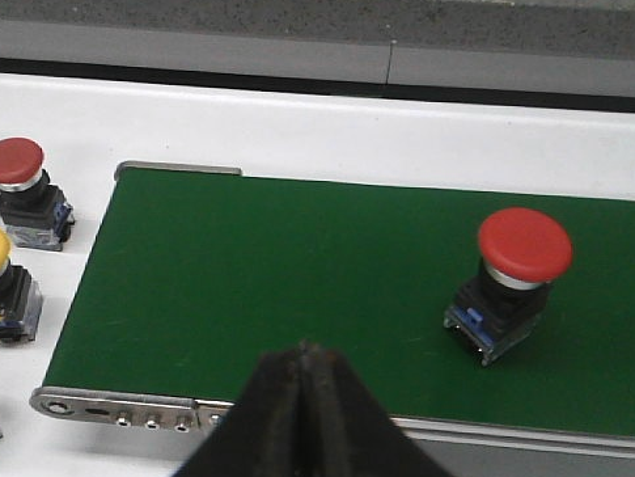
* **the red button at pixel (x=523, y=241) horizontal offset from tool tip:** right: 4 in
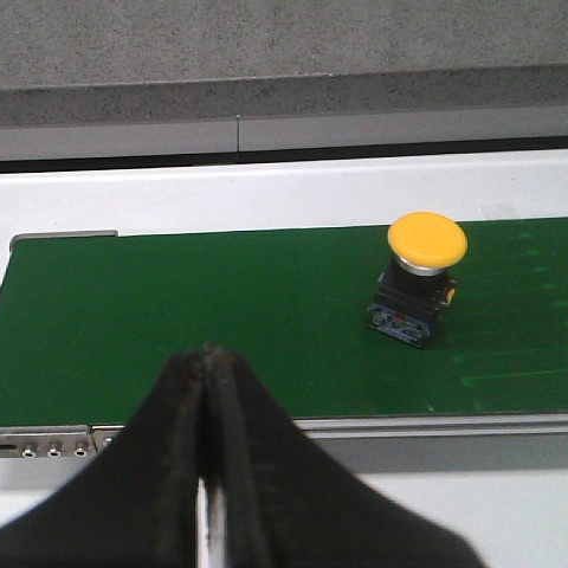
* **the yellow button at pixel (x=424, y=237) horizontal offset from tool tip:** right: 5 in
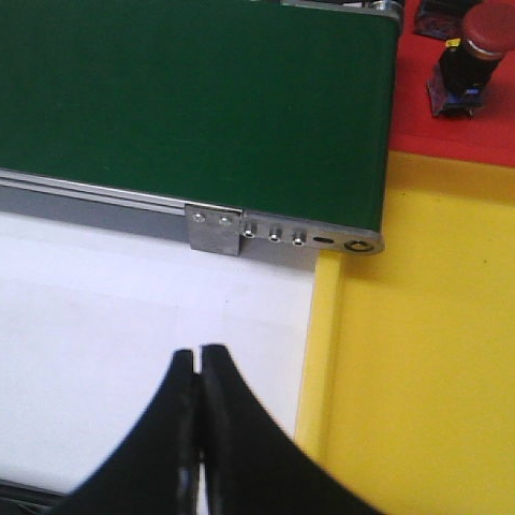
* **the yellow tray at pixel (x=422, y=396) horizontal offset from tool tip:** right: 5 in
